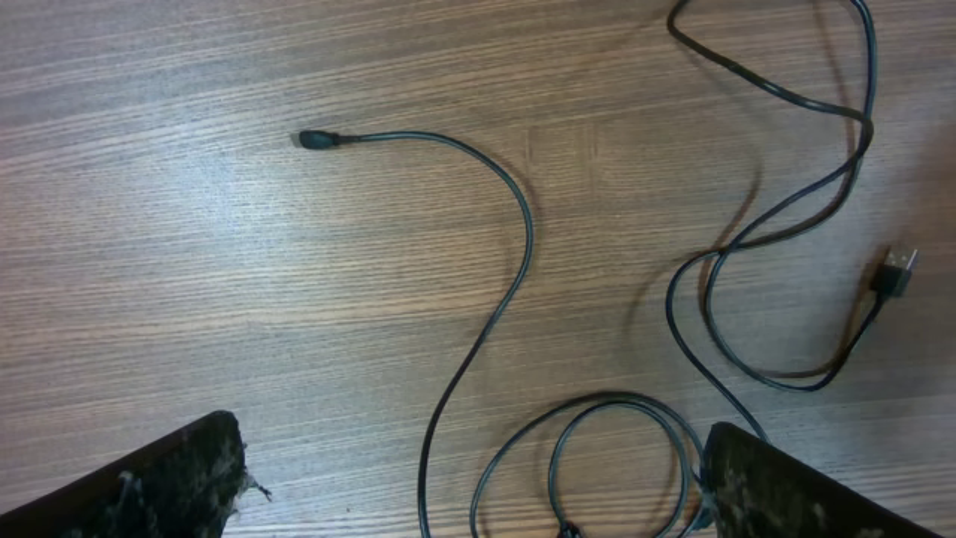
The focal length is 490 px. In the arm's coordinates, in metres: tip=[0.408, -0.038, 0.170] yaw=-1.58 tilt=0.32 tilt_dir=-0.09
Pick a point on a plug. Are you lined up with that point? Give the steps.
Plug: at (894, 271)
Going straight down, the gripper lands at: (470, 286)
Error right in the image ≈ 0.246 m
Error up in the image ≈ 0.010 m
Image right, in the arm's axes = (cos(yaw), sin(yaw)) = (cos(-1.58), sin(-1.58)) = (-0.009, -1.000)
Image up, in the arm's axes = (-sin(yaw), cos(yaw)) = (1.000, -0.009)
Move = error right * image right + error up * image up = 0.246 * (-0.009, -1.000) + 0.010 * (1.000, -0.009) = (0.008, -0.246) m
Target = tip + move = (0.408, -0.038) + (0.008, -0.246) = (0.416, -0.284) m
Distance to move = sqrt(0.008^2 + (-0.246)^2) = 0.246 m
Lined up (within 0.02 m)? 0.246 >= 0.02, so no
